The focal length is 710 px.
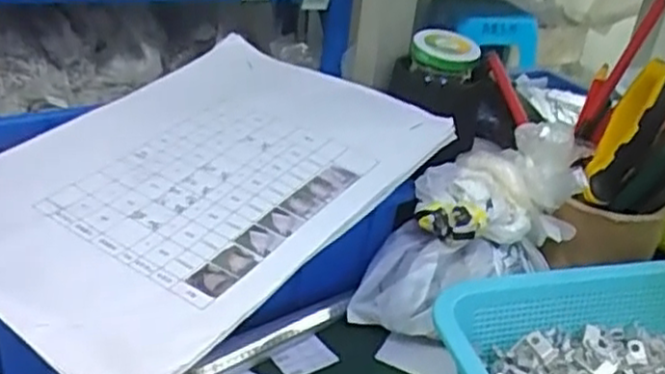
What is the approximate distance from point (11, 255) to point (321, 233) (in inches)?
6.45

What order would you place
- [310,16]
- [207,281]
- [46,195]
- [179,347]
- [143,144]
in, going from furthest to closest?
[310,16] > [143,144] > [46,195] > [207,281] > [179,347]

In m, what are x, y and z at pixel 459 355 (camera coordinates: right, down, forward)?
(0.069, 0.092, 0.388)

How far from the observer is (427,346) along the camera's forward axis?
18.61 inches

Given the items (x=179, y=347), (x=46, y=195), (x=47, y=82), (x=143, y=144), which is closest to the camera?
(x=179, y=347)

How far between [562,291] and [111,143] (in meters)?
0.305

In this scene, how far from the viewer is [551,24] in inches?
86.97

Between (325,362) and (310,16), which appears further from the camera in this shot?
(310,16)

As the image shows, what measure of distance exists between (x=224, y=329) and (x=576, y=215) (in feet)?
0.864

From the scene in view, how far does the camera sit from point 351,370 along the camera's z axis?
45.3cm

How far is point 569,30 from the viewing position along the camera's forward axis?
2241 mm

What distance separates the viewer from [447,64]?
1.597ft

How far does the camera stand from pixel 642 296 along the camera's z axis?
1.511ft

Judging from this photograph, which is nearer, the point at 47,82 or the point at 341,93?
the point at 341,93

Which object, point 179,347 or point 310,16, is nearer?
point 179,347

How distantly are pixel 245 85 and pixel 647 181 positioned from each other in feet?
0.930

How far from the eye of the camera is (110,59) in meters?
2.432

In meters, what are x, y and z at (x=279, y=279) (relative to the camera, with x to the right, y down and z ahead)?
(-0.027, 0.047, 0.366)

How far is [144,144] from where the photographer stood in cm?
46.8

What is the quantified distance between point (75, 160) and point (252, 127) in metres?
0.116

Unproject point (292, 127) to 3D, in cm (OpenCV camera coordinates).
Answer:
(-2.7, -3.9, 47.5)

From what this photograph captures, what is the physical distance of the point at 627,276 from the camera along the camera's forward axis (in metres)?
0.451

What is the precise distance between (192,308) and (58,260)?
0.081 meters
